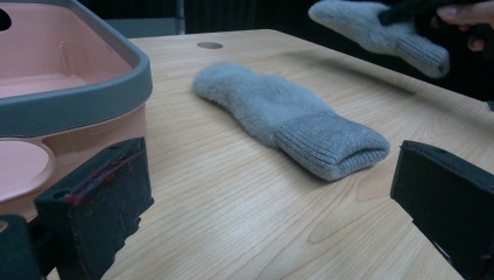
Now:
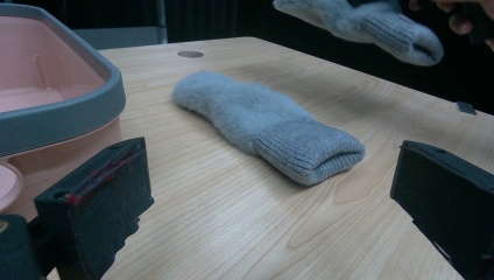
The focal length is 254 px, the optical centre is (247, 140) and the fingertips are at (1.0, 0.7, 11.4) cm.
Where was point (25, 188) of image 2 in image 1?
[56, 169]
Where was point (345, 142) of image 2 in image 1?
[370, 138]
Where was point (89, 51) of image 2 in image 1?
[118, 39]
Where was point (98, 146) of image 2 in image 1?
[125, 131]
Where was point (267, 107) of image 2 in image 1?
[288, 100]
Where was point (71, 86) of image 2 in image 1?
[96, 73]
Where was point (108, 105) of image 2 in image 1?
[135, 91]
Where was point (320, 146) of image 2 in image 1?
[345, 141]
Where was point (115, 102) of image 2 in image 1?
[142, 88]
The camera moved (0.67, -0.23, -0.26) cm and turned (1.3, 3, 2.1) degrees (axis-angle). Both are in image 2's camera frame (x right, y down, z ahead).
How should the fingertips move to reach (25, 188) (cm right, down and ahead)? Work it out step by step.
Match in image 1: (56, 169)
Lens distortion: small, but the shift is too small to rely on once the turn is undone
Depth ≈ 10.6 cm
Right of the camera = (x − centre x) × depth ÷ focal length = (25 − 247) × 10.6 ÷ 254 = -9.3 cm
Down from the camera = (y − centre y) × depth ÷ focal length = (188 − 140) × 10.6 ÷ 254 = 2.0 cm
Offset = (right, down, depth) − fingertips = (-9.3, 2.0, 10.6) − (1.0, 0.7, 11.4) = (-10.3, 1.3, -0.8) cm
Would the fingertips close on that exact spot? no
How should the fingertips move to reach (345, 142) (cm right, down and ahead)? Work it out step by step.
Match in image 1: (370, 138)
Lens distortion: small
Corrected for the turn = (370, 138) rotated by (-1.3, -3, -2.1) degrees = (354, 140)
Disparity in x = 354 − 345 = 9 px, too small to triangulate
Depth ≈ 20.9 cm
Right of the camera = (x − centre x) × depth ÷ focal length = (345 − 247) × 20.9 ÷ 254 = 8.1 cm
Down from the camera = (y − centre y) × depth ÷ focal length = (142 − 140) × 20.9 ÷ 254 = 0.2 cm
Offset = (right, down, depth) − fingertips = (8.1, 0.2, 20.9) − (1.0, 0.7, 11.4) = (7.1, -0.5, 9.5) cm
Would the fingertips close on that exact spot? no
